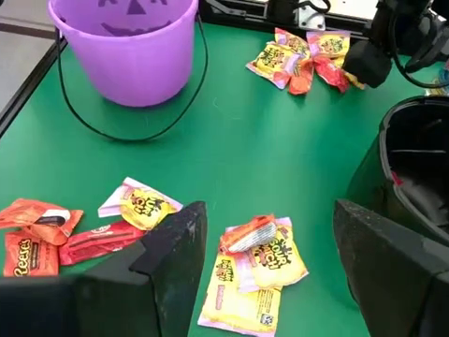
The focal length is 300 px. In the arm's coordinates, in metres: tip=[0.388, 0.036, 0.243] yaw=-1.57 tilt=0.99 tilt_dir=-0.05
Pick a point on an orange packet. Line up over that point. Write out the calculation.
Orange packet: at (44, 219)
Where the gripper would land: (229, 325)
Offset right in the picture ≈ -0.200 m
Offset up in the picture ≈ 0.091 m
Picture right, in the arm's axes = (cos(yaw), sin(yaw)) = (cos(-1.57), sin(-1.57)) = (0.001, -1.000)
Picture up, in the arm's axes = (-sin(yaw), cos(yaw)) = (1.000, 0.001)
Move = offset right × picture right + offset up × picture up = -0.200 × (0.001, -1.000) + 0.091 × (1.000, 0.001) = (0.091, 0.200) m
New position = tip + move = (0.388, 0.036) + (0.091, 0.200) = (0.479, 0.236) m
Distance to move = √(0.091² + 0.200²) = 0.220 m
Lined up before moving (within 0.02 m)? 0.220 ≥ 0.02, so no
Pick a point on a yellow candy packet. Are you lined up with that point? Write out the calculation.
Yellow candy packet: at (238, 313)
Where the gripper would land: (229, 325)
Offset right in the picture ≈ 0.009 m
Offset up in the picture ≈ 0.011 m
Picture right, in the arm's axes = (cos(yaw), sin(yaw)) = (cos(-1.57), sin(-1.57)) = (0.001, -1.000)
Picture up, in the arm's axes = (-sin(yaw), cos(yaw)) = (1.000, 0.001)
Move = offset right × picture right + offset up × picture up = 0.009 × (0.001, -1.000) + 0.011 × (1.000, 0.001) = (0.011, -0.009) m
New position = tip + move = (0.388, 0.036) + (0.011, -0.009) = (0.399, 0.027) m
Distance to move = √(0.011² + (-0.009)²) = 0.014 m
Lined up (within 0.02 m)? 0.014 < 0.02, so yes
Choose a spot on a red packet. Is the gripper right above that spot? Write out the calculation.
Red packet: at (89, 244)
Where the gripper would land: (229, 325)
Offset right in the picture ≈ -0.151 m
Offset up in the picture ≈ 0.070 m
Picture right, in the arm's axes = (cos(yaw), sin(yaw)) = (cos(-1.57), sin(-1.57)) = (0.001, -1.000)
Picture up, in the arm's axes = (-sin(yaw), cos(yaw)) = (1.000, 0.001)
Move = offset right × picture right + offset up × picture up = -0.151 × (0.001, -1.000) + 0.070 × (1.000, 0.001) = (0.070, 0.151) m
New position = tip + move = (0.388, 0.036) + (0.070, 0.151) = (0.458, 0.187) m
Distance to move = √(0.070² + 0.151²) = 0.166 m
Lined up (within 0.02 m)? 0.166 ≥ 0.02, so no
